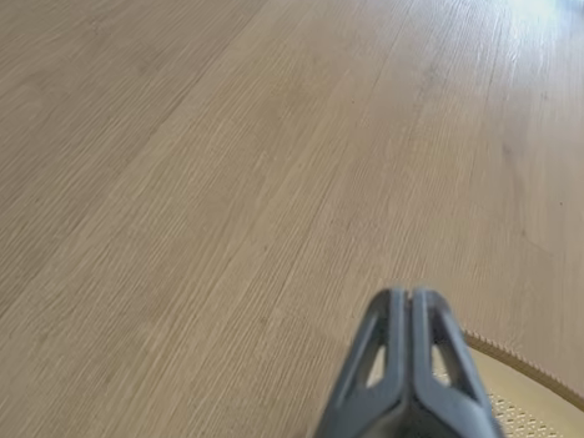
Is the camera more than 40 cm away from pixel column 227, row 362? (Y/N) Y.
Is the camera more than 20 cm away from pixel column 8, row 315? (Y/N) Y.
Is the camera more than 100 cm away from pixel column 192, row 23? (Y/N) N.
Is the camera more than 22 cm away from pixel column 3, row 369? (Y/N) Y.
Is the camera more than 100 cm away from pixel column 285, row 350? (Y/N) N.
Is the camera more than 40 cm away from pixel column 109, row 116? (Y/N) Y.
